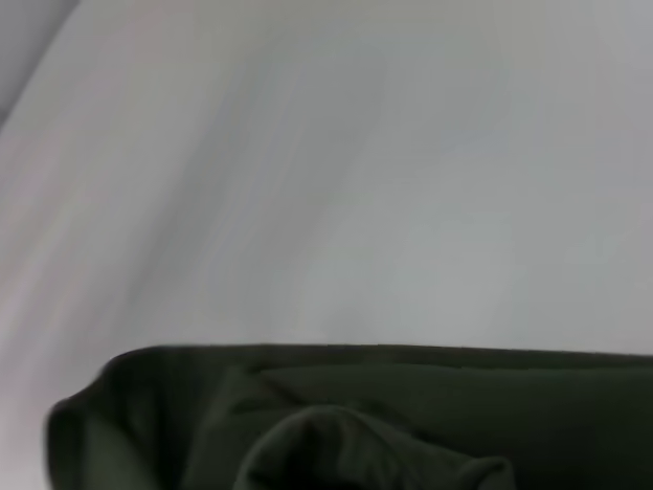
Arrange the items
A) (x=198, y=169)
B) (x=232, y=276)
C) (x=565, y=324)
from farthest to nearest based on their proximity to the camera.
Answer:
(x=198, y=169), (x=232, y=276), (x=565, y=324)

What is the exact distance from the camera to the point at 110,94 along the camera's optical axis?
2.058 ft

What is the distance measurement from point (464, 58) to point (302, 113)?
116 millimetres

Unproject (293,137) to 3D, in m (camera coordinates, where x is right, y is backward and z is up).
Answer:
(-0.022, -0.417, 0.070)

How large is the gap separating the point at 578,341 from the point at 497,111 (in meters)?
0.130

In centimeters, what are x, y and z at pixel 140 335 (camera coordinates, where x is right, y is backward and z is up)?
(-12.3, -42.3, -6.0)

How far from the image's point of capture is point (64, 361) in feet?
1.538

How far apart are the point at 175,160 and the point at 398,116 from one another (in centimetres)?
20.8

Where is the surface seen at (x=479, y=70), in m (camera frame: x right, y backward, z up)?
(0.082, -0.342, 0.093)

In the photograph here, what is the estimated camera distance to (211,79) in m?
0.518

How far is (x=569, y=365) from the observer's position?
0.807 ft

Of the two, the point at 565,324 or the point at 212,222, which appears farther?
the point at 212,222

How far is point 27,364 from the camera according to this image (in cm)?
50.3

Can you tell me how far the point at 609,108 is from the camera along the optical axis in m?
0.284

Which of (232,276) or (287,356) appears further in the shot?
(232,276)

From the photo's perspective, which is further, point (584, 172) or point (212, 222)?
point (212, 222)

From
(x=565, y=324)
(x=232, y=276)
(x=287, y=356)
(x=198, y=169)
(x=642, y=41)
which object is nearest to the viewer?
(x=565, y=324)

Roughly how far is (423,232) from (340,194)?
68 millimetres

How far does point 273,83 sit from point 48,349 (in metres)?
0.265

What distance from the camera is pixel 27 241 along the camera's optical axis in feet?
1.966

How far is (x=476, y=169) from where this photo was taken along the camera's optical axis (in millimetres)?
314

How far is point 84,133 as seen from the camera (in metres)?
0.626

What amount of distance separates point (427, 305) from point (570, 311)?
66 mm
